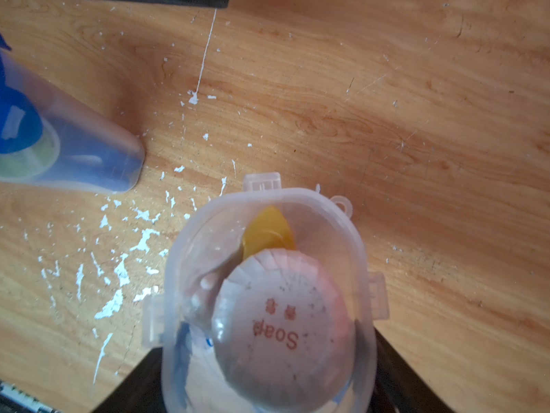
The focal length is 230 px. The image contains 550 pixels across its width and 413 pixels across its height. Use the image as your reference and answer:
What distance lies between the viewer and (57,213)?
0.848 feet

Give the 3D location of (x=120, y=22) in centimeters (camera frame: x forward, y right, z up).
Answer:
(27.0, -18.6, 20.6)

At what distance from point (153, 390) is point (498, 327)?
0.31m

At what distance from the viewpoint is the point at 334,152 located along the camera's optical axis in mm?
248

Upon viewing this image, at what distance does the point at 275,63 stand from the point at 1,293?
0.39 m

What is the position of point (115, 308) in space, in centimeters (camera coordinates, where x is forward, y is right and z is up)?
(24.9, -17.2, -10.3)

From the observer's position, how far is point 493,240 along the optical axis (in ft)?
0.77

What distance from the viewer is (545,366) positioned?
0.23 meters

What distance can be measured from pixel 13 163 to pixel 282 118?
21.4 centimetres

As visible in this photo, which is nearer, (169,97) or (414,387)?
(414,387)

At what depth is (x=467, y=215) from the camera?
0.24 metres

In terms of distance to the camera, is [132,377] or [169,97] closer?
[132,377]

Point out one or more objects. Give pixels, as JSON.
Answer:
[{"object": "gold cap", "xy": [267, 228]}]

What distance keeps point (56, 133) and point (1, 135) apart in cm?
3.8

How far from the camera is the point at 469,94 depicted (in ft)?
0.81

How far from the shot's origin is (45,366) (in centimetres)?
24.8

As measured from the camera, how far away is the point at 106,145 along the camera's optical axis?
0.20 m

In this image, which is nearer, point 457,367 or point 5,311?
point 457,367
